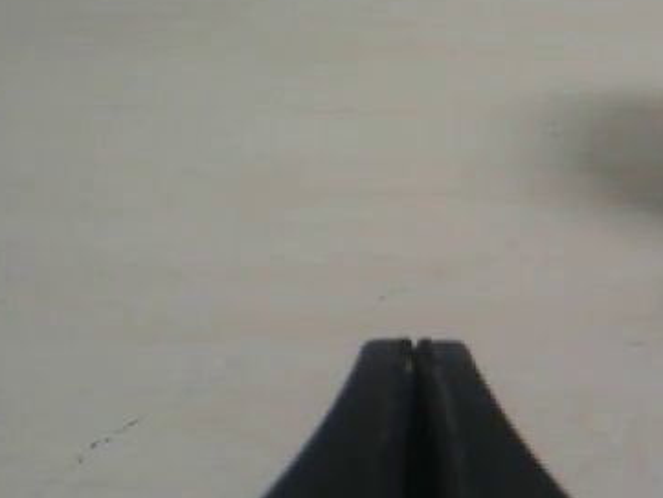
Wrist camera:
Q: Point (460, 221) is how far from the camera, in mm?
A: around 413 millimeters
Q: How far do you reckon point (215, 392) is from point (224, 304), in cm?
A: around 4.6 centimeters
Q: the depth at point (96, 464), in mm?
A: around 323 millimeters
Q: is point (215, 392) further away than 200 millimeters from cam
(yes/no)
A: yes
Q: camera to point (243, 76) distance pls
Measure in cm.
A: around 52.3 centimeters
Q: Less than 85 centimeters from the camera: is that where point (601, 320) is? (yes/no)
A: yes
